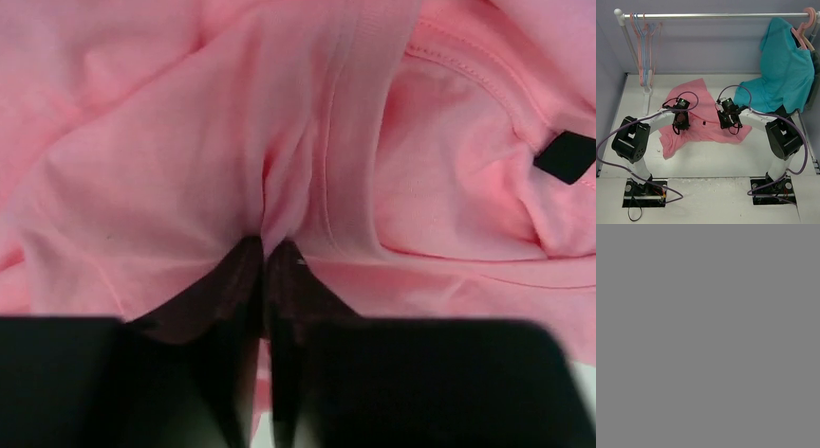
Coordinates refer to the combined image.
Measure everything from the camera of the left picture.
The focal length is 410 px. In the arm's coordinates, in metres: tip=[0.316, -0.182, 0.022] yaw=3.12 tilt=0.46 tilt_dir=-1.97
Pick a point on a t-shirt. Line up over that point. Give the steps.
T-shirt: pixel (161, 130)
Going straight down, the gripper lands at: (266, 246)
Offset right in the image: about -0.032 m
Offset up in the image: about 0.045 m
Image right, in the arm's axes = (cos(yaw), sin(yaw)) = (cos(3.12), sin(3.12)) = (-1.000, 0.022)
Image up, in the arm's axes = (-sin(yaw), cos(yaw)) = (-0.022, -1.000)
Move = offset right * image right + offset up * image up = -0.032 * (-1.000, 0.022) + 0.045 * (-0.022, -1.000) = (0.031, -0.046) m
Target = tip + move = (0.316, -0.182) + (0.031, -0.046) = (0.347, -0.228) m
Length of the move = sqrt(0.031^2 + (-0.046)^2) = 0.055 m
Lined up to begin with (within 0.02 m)? 0.055 >= 0.02, so no
